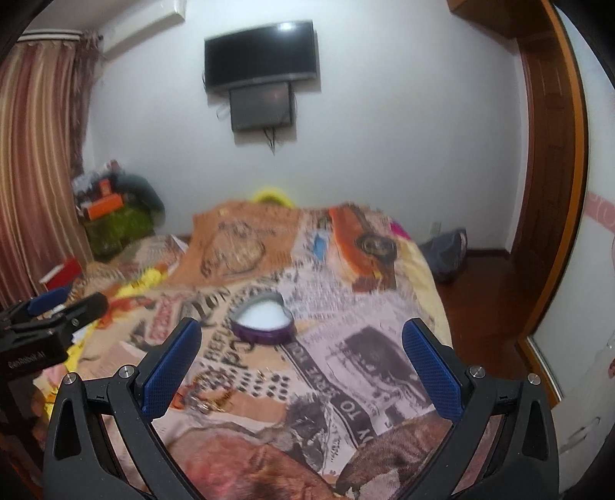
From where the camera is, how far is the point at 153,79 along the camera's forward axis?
1161 millimetres

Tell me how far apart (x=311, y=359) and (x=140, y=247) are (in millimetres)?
1179

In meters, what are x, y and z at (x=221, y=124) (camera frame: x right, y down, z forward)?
(-0.510, -0.854, 1.337)

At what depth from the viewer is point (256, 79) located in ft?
3.714

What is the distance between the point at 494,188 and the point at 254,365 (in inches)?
78.80

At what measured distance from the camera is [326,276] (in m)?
0.570

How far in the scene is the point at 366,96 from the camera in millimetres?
1190

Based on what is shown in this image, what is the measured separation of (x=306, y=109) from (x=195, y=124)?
752 mm

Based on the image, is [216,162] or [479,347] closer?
[479,347]

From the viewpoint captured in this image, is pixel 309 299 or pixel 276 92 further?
pixel 276 92

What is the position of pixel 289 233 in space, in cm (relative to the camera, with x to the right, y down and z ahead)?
(-3.3, -6.7, 76.1)

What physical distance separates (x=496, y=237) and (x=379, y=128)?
137.0 centimetres

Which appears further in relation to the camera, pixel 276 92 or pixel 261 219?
pixel 276 92

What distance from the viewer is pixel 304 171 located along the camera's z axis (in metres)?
1.459

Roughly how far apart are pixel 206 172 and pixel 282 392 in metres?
1.571

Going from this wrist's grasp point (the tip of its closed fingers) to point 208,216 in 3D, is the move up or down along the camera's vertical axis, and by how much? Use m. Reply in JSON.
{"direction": "up", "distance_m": 0.171}

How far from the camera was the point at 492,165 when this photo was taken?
1253mm

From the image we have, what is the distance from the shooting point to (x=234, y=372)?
28.5 centimetres

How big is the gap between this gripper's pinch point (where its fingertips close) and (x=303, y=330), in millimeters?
248

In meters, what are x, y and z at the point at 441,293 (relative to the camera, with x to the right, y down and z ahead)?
(0.886, 0.247, 1.289)

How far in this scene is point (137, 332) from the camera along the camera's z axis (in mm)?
345

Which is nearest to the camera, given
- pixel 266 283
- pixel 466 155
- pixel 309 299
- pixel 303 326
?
pixel 303 326

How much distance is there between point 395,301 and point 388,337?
0.100 m

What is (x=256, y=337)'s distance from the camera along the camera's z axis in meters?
0.334

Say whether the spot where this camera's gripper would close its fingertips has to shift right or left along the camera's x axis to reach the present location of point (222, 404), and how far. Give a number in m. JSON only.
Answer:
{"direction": "left", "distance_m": 0.091}

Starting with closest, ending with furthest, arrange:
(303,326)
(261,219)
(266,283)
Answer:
(303,326), (266,283), (261,219)

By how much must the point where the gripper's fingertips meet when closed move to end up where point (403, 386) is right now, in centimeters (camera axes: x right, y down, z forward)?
(12.2, 12.1, 10.4)
